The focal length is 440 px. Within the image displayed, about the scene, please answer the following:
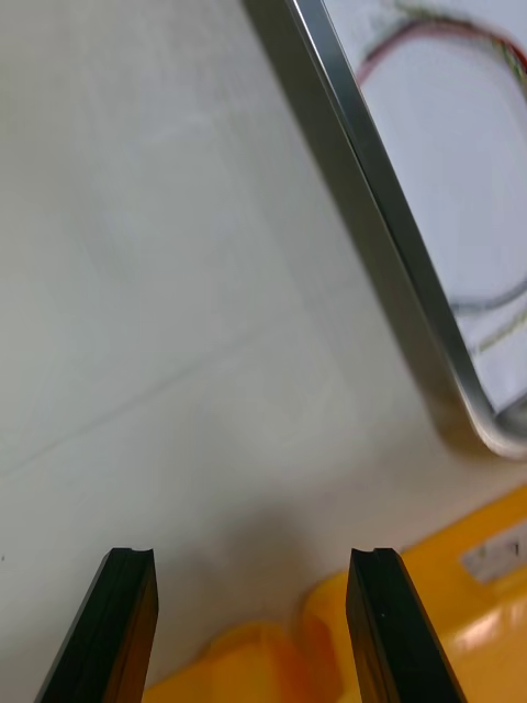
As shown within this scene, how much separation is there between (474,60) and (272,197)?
0.112m

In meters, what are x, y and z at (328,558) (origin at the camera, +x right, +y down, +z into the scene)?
(0.041, 0.113, 0.235)

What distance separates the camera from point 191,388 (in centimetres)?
20.6

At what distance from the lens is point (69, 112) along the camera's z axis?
0.579 feet

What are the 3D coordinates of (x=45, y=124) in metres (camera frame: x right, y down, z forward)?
(-0.086, -0.093, 0.176)

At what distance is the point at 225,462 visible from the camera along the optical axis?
0.216 meters

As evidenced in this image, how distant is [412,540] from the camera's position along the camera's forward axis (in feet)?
0.796

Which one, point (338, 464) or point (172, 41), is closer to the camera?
point (172, 41)

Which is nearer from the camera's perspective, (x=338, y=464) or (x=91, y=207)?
(x=91, y=207)

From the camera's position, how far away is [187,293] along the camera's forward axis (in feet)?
0.648

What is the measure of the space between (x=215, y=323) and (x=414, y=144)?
125 mm

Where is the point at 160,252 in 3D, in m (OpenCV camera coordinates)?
(-0.041, -0.044, 0.192)

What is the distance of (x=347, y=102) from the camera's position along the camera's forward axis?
18.1cm

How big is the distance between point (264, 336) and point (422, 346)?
0.082m

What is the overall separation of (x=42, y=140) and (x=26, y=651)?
0.816 ft

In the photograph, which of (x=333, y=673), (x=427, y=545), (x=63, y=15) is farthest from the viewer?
(x=427, y=545)

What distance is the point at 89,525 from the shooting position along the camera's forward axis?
21.3cm

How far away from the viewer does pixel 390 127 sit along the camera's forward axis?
0.198 metres

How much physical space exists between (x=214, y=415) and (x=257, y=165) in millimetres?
117

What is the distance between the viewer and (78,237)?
0.611 feet

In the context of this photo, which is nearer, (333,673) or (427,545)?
(333,673)

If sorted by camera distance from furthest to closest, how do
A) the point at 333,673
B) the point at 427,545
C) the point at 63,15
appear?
the point at 427,545 > the point at 333,673 > the point at 63,15

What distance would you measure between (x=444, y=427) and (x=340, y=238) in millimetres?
115
